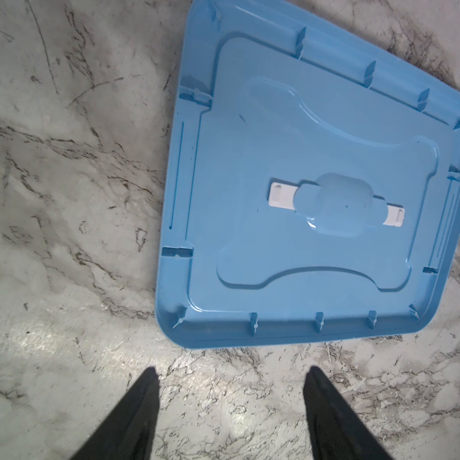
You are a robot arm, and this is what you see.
Prompt: What's the z-distance of the blue lid near (325, 155) from the camera?
Response: 0.231 meters.

Prompt: How far across, left or right, is the blue lid near (325, 155) from the jaws?
Response: 0.088 meters right.

Prompt: Which way, up or down in its own camera frame, should the end effector shift to point directly at the blue lid near (325, 155)?
Response: Up.

